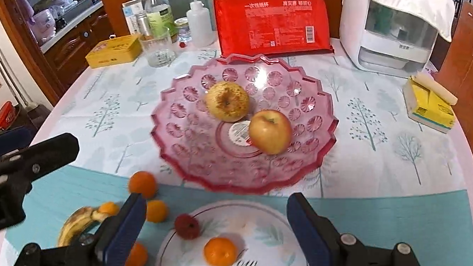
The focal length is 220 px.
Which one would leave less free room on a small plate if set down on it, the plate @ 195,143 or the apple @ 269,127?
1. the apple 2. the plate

2. the plate

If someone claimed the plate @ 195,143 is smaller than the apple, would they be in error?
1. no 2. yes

2. yes

